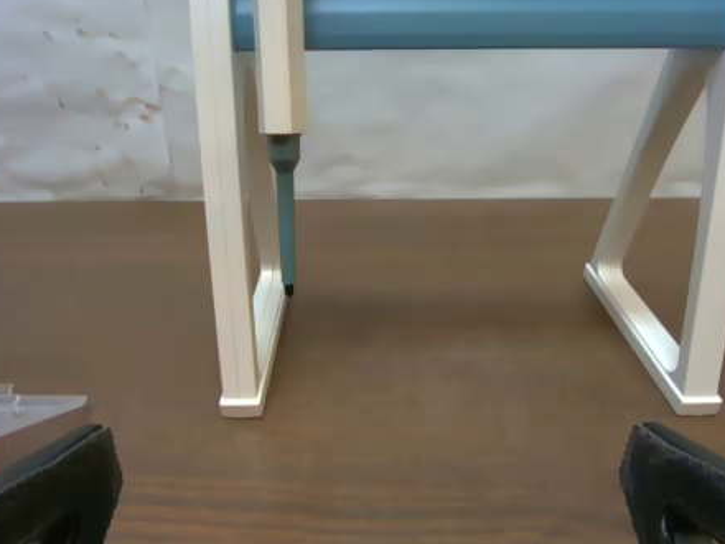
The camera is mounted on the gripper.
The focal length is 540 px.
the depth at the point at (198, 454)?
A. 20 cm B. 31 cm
B
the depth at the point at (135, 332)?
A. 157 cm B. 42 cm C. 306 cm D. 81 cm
B
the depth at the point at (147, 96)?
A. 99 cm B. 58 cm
B
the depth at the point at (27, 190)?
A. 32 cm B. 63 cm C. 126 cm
B
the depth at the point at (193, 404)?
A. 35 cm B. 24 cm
A
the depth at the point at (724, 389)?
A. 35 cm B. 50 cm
A
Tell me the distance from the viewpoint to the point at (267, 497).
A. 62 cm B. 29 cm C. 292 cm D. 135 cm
B
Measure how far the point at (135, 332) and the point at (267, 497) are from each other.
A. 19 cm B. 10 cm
A
